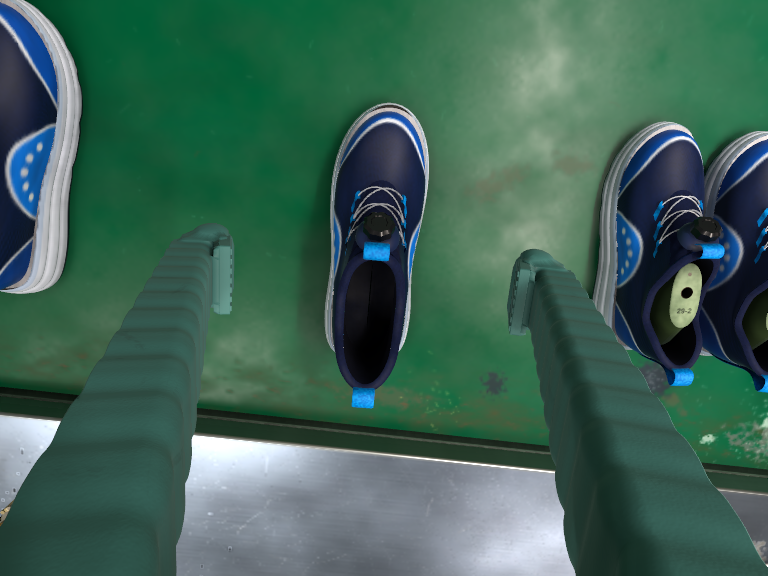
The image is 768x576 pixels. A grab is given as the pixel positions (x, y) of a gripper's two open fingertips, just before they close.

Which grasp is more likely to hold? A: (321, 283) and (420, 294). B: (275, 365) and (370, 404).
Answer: A

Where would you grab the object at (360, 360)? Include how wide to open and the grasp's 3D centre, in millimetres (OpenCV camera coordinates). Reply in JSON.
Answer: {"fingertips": [[315, 265], [431, 279]], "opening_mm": 89, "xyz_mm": [-8, -11, 374]}

